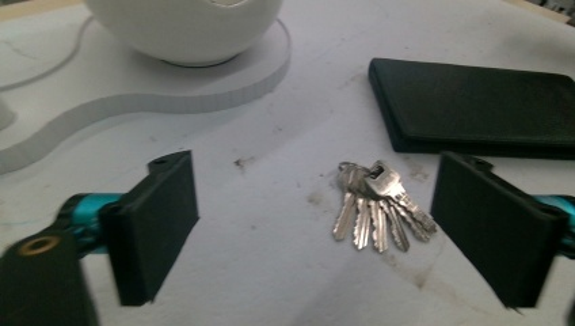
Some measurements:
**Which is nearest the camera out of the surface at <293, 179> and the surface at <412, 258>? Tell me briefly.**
Going with the surface at <412, 258>.

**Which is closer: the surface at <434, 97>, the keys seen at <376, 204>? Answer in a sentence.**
The keys seen at <376, 204> are in front.

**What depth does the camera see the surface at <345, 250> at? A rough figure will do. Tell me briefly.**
Estimated at 15 cm.

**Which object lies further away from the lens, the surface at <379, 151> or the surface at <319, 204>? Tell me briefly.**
The surface at <379, 151>, by depth.

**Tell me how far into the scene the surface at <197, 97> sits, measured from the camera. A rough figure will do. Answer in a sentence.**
The surface at <197, 97> sits about 20 cm away.

